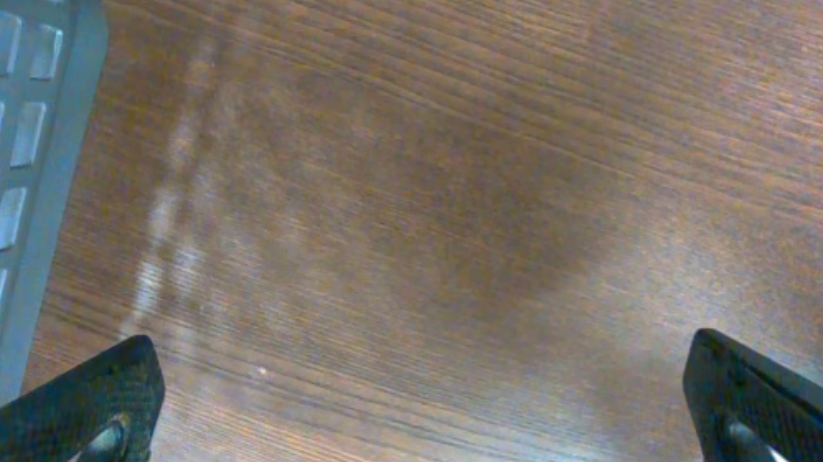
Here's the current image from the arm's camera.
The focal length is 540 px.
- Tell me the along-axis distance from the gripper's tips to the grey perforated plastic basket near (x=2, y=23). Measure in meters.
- about 0.117 meters
